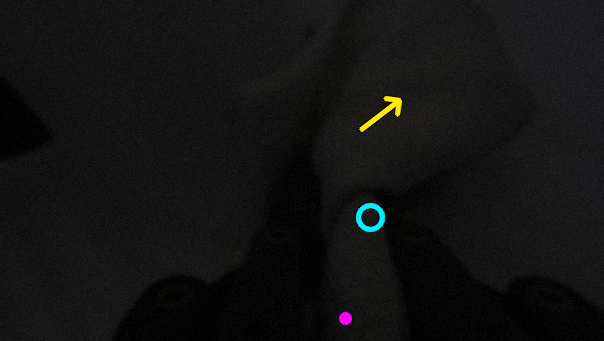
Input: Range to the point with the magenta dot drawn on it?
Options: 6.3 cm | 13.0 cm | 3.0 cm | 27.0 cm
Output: 6.3 cm
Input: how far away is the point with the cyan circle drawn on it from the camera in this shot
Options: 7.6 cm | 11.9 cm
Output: 7.6 cm
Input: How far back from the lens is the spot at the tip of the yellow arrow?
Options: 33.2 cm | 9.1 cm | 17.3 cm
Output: 9.1 cm
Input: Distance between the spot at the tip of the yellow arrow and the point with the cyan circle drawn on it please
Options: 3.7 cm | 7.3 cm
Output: 3.7 cm
